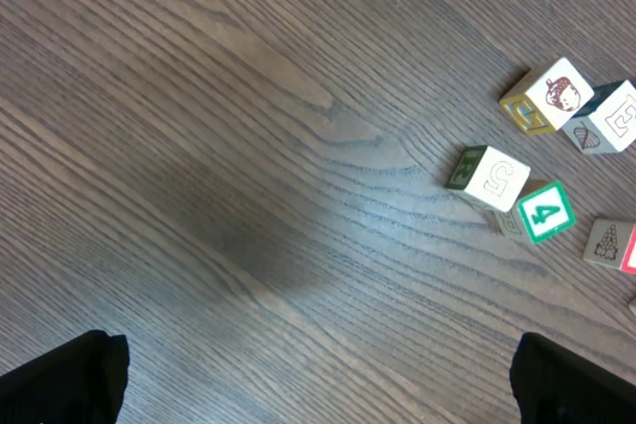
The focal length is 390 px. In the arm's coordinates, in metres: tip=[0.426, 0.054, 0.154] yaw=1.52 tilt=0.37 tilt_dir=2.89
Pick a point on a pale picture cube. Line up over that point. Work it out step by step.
Pale picture cube: pixel (489, 178)
Spot straight below the gripper: (284, 247)
Gap right in the picture ~ 0.117 m
Gap up in the picture ~ 0.045 m
Picture right, in the arm's axes = (cos(yaw), sin(yaw)) = (cos(1.52), sin(1.52)) = (0.051, 0.999)
Picture up, in the arm's axes = (-sin(yaw), cos(yaw)) = (-0.999, 0.051)
Move = gap right * picture right + gap up * picture up = 0.117 * (0.051, 0.999) + 0.045 * (-0.999, 0.051) = (-0.039, 0.119) m
New position = tip + move = (0.426, 0.054) + (-0.039, 0.119) = (0.387, 0.173) m
Distance to move = sqrt((-0.039)**2 + 0.119**2) = 0.125 m
Lined up already (within 0.02 m)? 0.125 >= 0.02, so no
